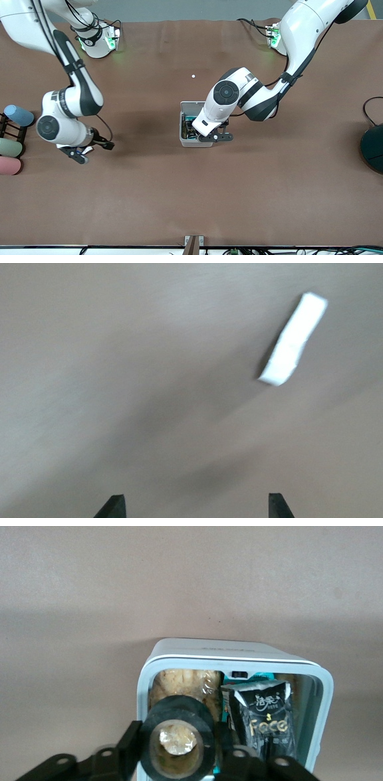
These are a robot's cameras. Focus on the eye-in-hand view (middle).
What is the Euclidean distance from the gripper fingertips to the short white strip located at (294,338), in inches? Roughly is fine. About 5 in
